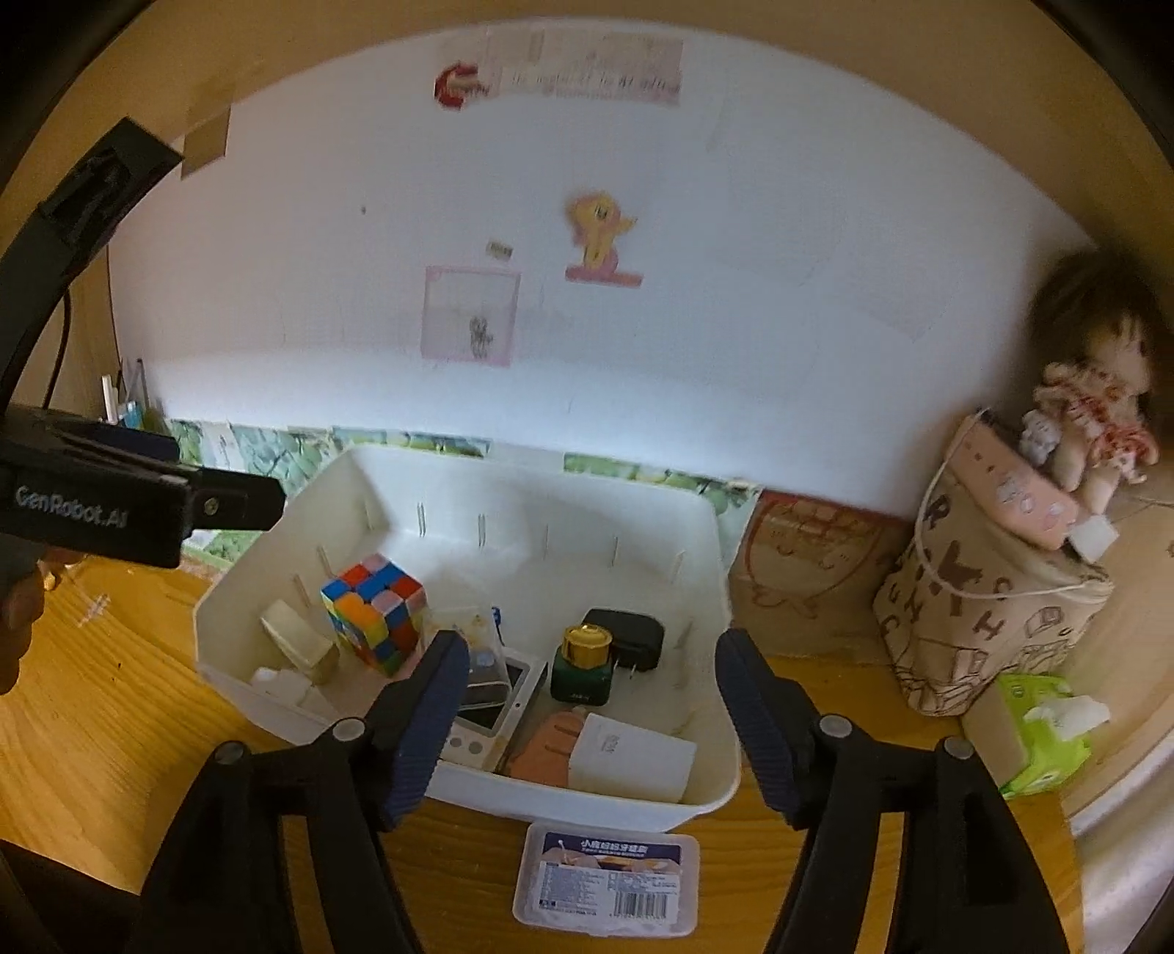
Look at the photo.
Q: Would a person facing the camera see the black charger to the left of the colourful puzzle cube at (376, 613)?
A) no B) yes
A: B) yes
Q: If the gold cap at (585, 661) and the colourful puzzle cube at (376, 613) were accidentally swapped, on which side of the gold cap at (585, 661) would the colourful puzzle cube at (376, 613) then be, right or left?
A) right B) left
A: A) right
